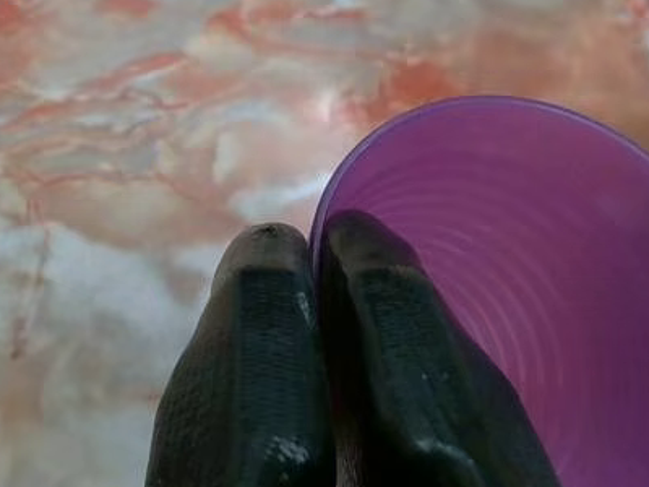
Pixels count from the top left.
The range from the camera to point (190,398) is 62 millimeters.
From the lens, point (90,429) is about 175 millimeters away.
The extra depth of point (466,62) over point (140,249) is 61 millimeters.
